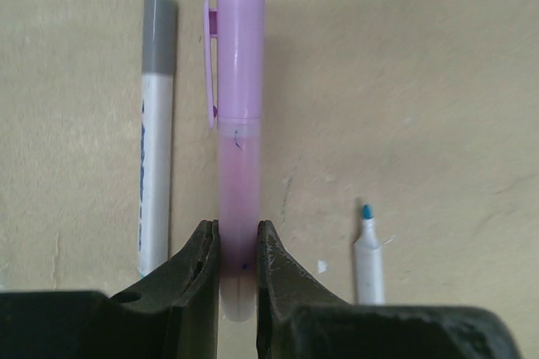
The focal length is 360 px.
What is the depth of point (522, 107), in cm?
17.1
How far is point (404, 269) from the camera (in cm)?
18.2
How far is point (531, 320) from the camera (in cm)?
19.7
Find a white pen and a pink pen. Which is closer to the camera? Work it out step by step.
White pen: pixel (158, 6), depth ≈ 14.1 cm
Pink pen: pixel (233, 22), depth ≈ 10.0 cm
Comparison: 10.0 < 14.1
Answer: pink pen
